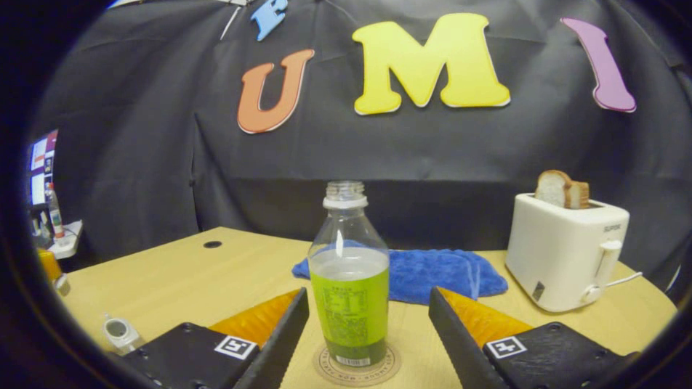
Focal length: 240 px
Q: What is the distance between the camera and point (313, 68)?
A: That's 0.531 meters.
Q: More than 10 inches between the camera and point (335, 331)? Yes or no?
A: no
